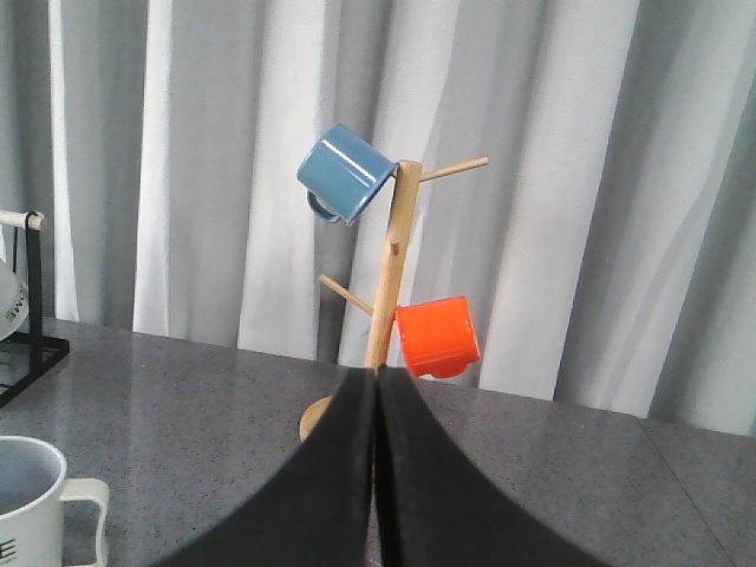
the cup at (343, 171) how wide 68 millimeters
